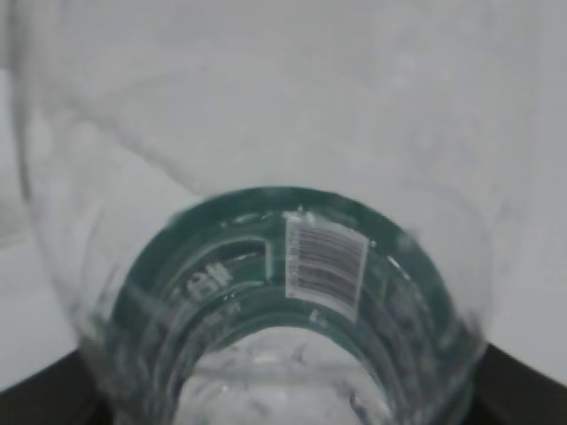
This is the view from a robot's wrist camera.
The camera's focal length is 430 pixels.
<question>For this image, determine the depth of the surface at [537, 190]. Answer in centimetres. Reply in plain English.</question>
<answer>Close to 33.6 centimeters.</answer>
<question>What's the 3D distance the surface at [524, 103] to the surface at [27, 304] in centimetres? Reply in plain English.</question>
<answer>The distance is about 42.4 centimeters.</answer>
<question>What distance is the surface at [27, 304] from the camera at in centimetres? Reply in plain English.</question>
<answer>I'd estimate 35.1 centimeters.</answer>
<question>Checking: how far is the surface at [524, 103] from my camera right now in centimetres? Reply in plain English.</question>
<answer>About 34.0 centimeters from the camera.</answer>
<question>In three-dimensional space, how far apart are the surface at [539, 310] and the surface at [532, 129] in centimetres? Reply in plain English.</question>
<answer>Approximately 14.8 centimeters.</answer>
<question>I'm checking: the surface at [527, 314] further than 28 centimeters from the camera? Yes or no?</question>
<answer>Yes.</answer>
